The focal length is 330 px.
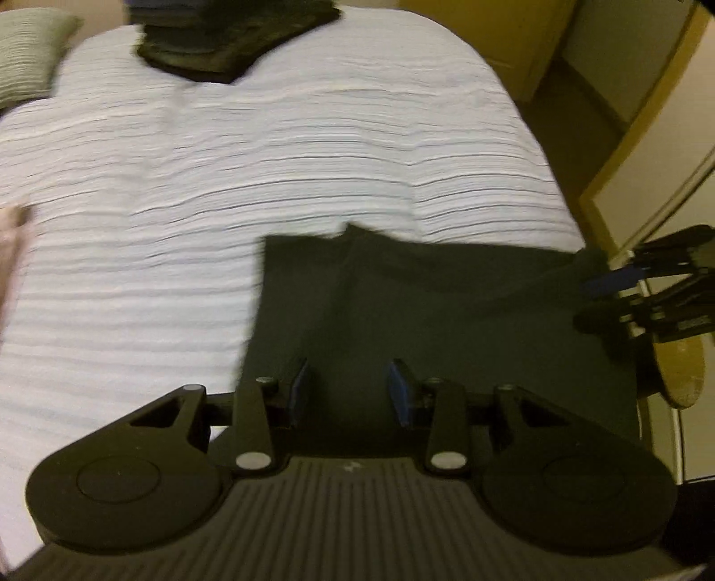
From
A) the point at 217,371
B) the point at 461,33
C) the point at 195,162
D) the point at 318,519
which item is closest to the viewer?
the point at 318,519

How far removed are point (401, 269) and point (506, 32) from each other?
5.744 ft

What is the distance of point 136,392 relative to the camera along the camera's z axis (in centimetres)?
21.0

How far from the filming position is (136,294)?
245mm

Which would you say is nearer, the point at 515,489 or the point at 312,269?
the point at 515,489

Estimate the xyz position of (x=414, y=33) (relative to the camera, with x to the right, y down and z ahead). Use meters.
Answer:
(0.119, -0.528, 0.524)

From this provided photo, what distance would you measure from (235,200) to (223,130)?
0.126 metres

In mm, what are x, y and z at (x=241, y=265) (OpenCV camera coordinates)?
(-92, -22, 260)

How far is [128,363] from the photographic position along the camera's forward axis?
0.719 ft

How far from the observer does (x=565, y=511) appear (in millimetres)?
42

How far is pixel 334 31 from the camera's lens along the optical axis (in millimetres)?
490

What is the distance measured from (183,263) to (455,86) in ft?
1.465

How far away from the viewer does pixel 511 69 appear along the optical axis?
4.534 feet

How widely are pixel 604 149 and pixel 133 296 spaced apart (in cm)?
224.0

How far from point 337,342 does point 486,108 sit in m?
0.398

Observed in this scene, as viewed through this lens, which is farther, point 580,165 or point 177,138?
point 580,165

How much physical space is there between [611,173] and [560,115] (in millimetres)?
913

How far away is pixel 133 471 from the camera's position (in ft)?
0.164

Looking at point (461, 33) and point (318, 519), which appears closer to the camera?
point (318, 519)

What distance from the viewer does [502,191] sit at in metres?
0.318

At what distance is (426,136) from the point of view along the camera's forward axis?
1.181 feet

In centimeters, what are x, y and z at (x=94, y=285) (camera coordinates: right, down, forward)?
(-24.5, -0.7, 24.6)

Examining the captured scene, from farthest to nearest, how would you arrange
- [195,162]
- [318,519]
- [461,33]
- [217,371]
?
[461,33], [195,162], [217,371], [318,519]
